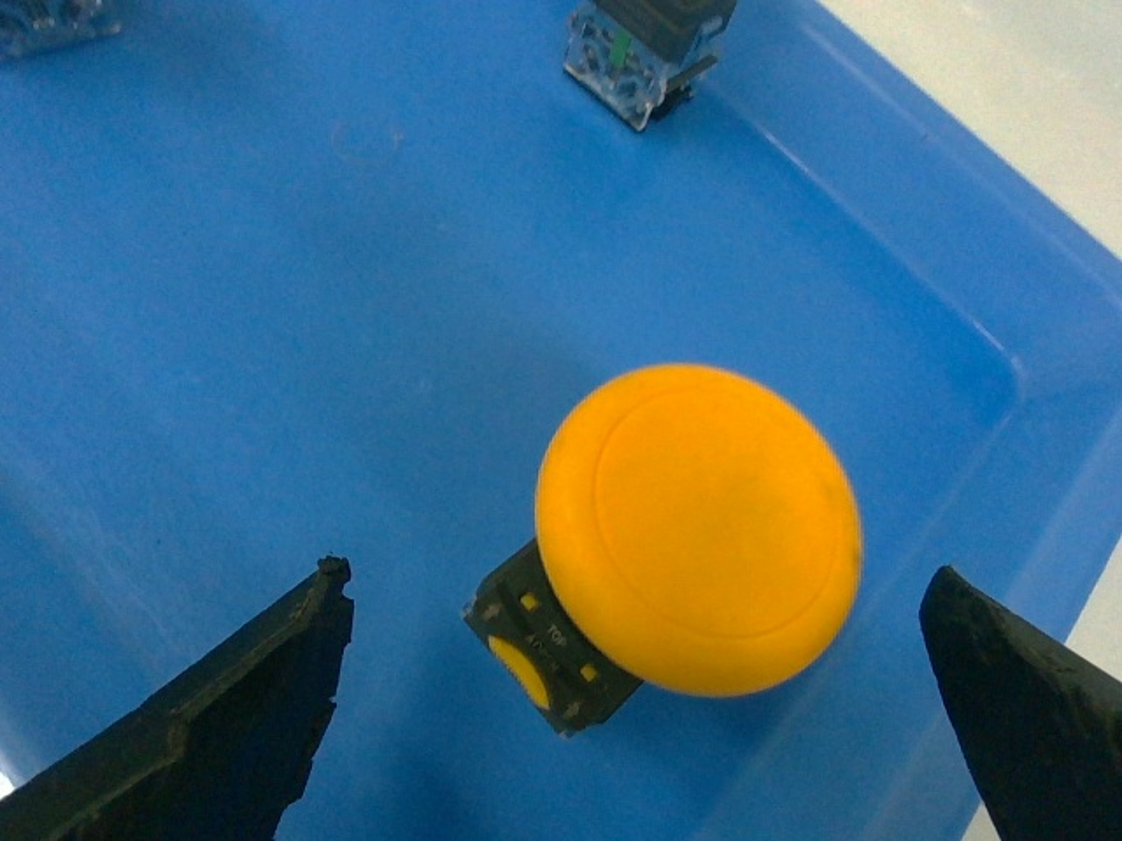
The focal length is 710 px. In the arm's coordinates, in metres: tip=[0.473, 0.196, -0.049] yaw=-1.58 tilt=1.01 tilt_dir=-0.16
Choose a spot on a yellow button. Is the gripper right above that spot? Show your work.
Yellow button: pixel (700, 528)
Going straight down, the gripper lands at: (630, 597)
Gap right in the image ≈ -0.001 m
Gap up in the image ≈ 0.001 m
Image right, in the arm's axes = (cos(yaw), sin(yaw)) = (cos(-1.58), sin(-1.58)) = (-0.009, -1.000)
Image up, in the arm's axes = (-sin(yaw), cos(yaw)) = (1.000, -0.009)
Move = gap right * image right + gap up * image up = -0.001 * (-0.009, -1.000) + 0.001 * (1.000, -0.009) = (0.001, 0.001) m
Target = tip + move = (0.473, 0.196) + (0.001, 0.001) = (0.474, 0.197) m
Distance to move = sqrt(0.001^2 + 0.001^2) = 0.001 m
Lined up (within 0.02 m)? 0.001 < 0.02, so yes
